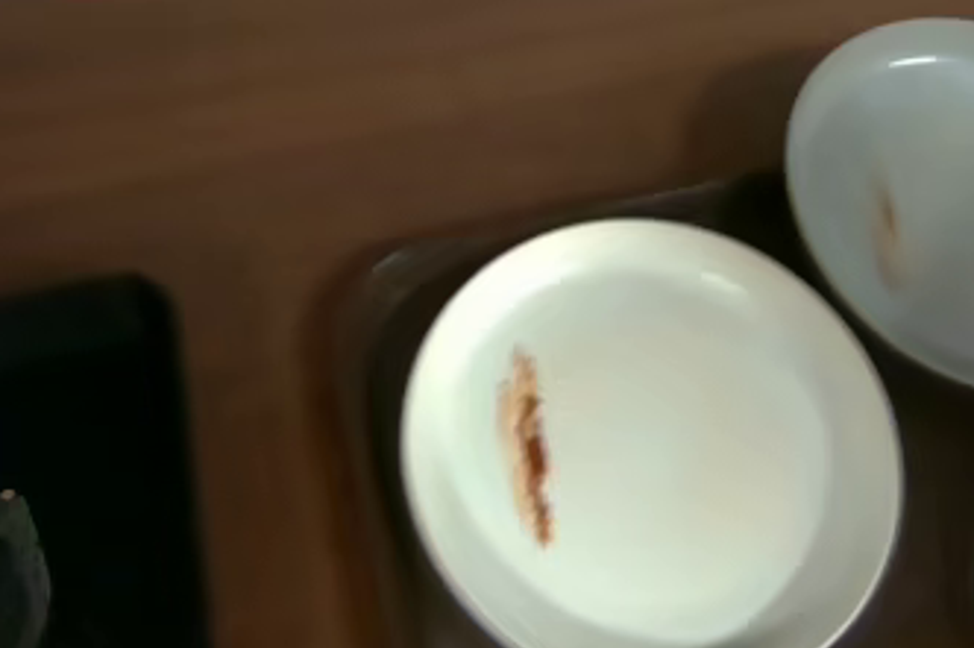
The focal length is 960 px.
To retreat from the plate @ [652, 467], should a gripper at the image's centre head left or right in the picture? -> left
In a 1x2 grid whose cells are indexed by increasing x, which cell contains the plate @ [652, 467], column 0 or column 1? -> column 1
